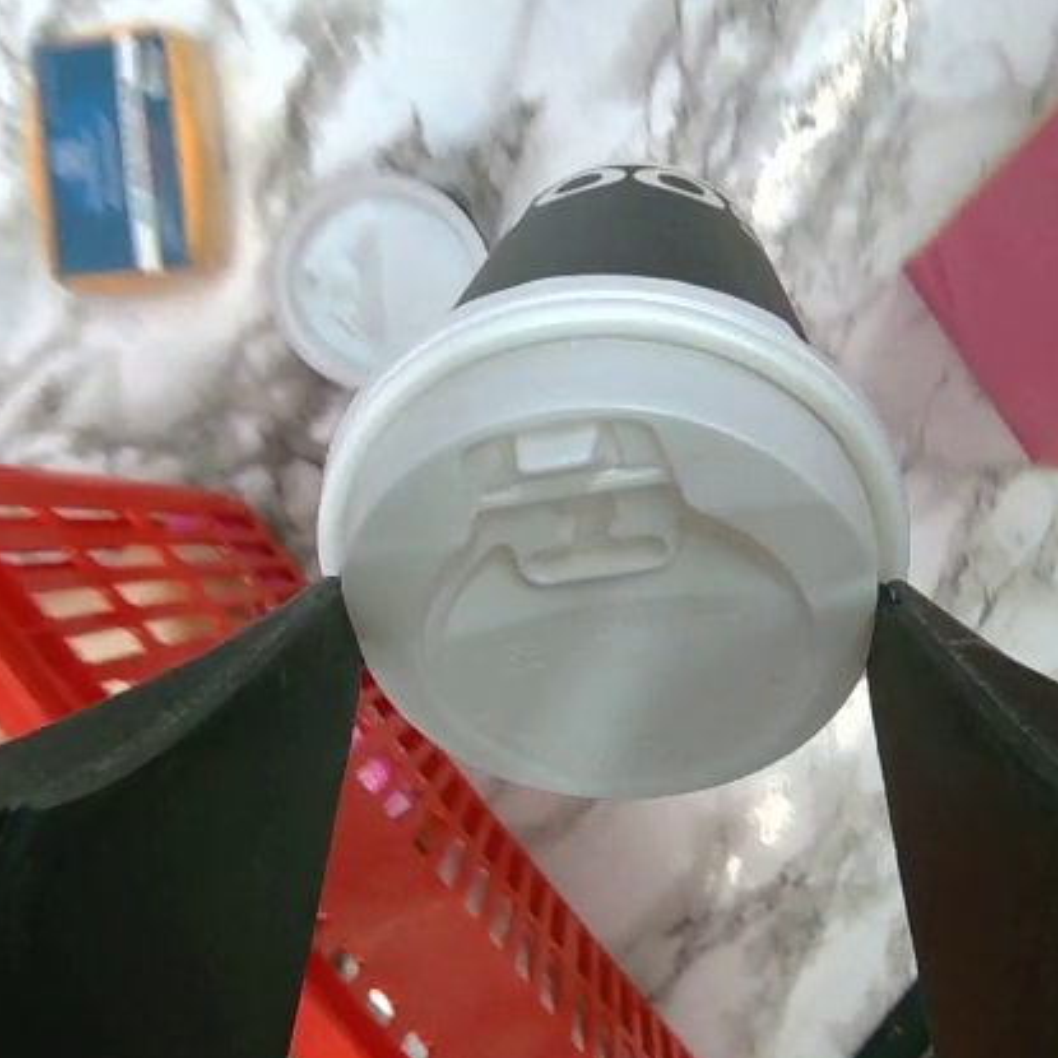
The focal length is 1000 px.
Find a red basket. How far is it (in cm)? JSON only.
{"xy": [452, 962], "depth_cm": 32.2}
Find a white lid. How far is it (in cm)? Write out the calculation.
Location: (378, 258)
Opposite edges: (292, 341), (440, 193)
Span in the image = √((440 − 292)² + (341 − 193)²) = 209 px
Actual span ≈ 8.9 cm
Distance from the camera = focal length × actual span / span in the image = 1000 × 8.9 / 209 = 42.6 cm
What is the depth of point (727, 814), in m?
0.462
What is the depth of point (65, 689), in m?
0.229
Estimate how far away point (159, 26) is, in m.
0.454
